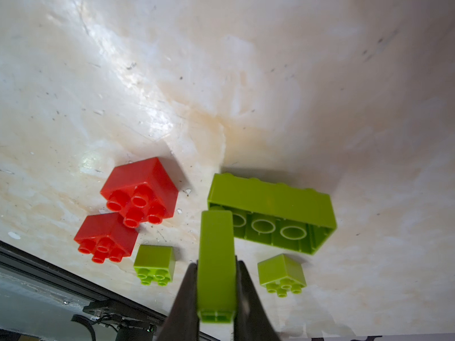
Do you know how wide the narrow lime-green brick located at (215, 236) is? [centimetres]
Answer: 1.5 cm
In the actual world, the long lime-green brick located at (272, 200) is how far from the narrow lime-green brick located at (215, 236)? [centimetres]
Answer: 3.7 cm
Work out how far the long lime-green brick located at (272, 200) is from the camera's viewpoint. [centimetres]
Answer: 10.2 cm
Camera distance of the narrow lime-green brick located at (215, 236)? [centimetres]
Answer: 8.6 cm
